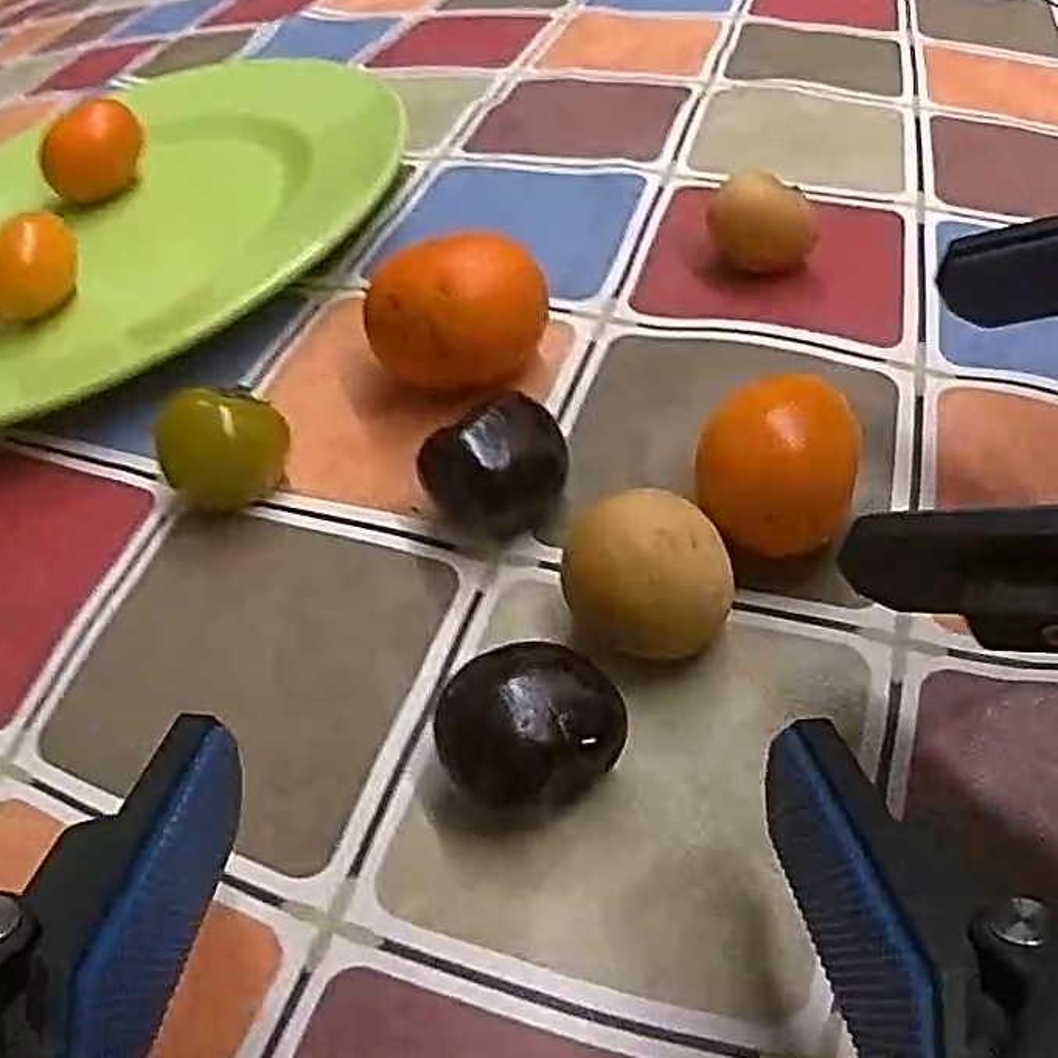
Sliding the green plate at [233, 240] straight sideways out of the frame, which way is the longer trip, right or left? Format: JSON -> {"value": "right"}
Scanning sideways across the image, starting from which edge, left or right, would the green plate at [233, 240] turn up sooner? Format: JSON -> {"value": "left"}
